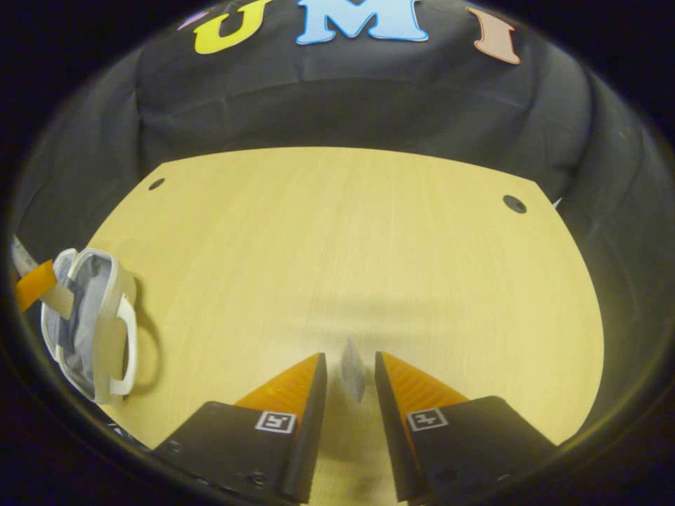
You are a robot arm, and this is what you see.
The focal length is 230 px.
The z-distance from the camera to point (x=436, y=201) is 33.1cm.
In this photo, of point (x=197, y=303) and point (x=330, y=208), the more distant one is point (x=330, y=208).
From the viewpoint of this photo, point (x=261, y=410) is 7.2cm away.
How much farther point (x=197, y=237) is than point (x=422, y=268) from the camera: 6.2cm.
From where the picture was taken, point (x=500, y=227) is about 28.8cm away.
The vector from point (x=261, y=410) to point (x=500, y=227) has a length of 38.4cm.
